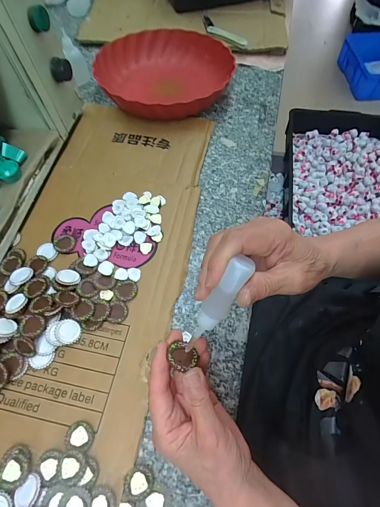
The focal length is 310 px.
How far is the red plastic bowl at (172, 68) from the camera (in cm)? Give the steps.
Opposite edges: (92, 70), (234, 70)
Physical size ≈ 25.6 cm
Size in pixels = 234 - 92 = 142 px
Distance from the camera = focal length * physical size / size in pixels = 310 * 25.6 / 142 = 55.9 cm
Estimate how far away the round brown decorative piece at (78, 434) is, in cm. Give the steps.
Opposite edges: (82, 421), (82, 451)
Physical size ≈ 2.9 cm
Size in pixels = 451 - 421 = 30 px
Distance from the camera = focal length * physical size / size in pixels = 310 * 2.9 / 30 = 30.0 cm
